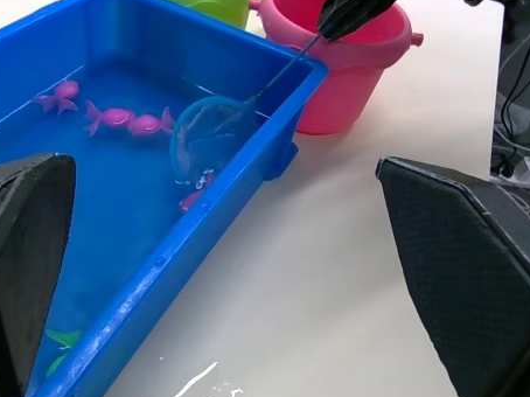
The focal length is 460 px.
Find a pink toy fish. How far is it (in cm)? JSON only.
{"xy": [62, 95], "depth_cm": 34.5}
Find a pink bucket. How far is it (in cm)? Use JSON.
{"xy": [355, 60], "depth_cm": 29.4}
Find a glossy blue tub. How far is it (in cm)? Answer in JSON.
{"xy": [143, 54], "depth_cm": 38.1}
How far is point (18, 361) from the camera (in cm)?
6.8
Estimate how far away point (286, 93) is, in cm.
32.1
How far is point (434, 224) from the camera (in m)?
0.079
